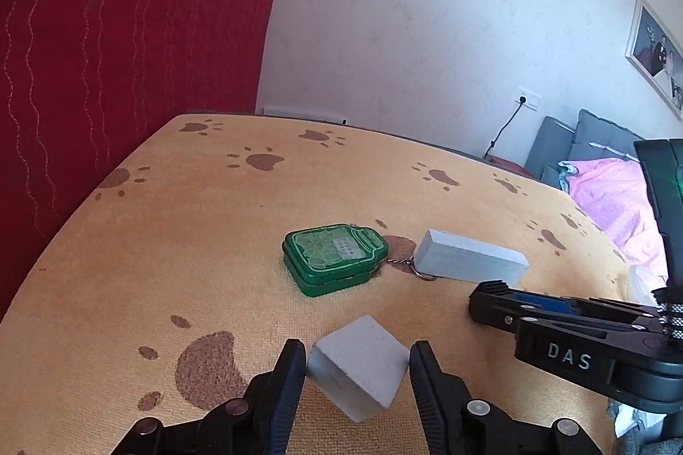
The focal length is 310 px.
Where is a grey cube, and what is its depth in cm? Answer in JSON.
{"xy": [357, 374], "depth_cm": 10.7}
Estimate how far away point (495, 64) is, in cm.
124.7
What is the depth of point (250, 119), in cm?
39.7
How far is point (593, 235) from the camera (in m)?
0.431
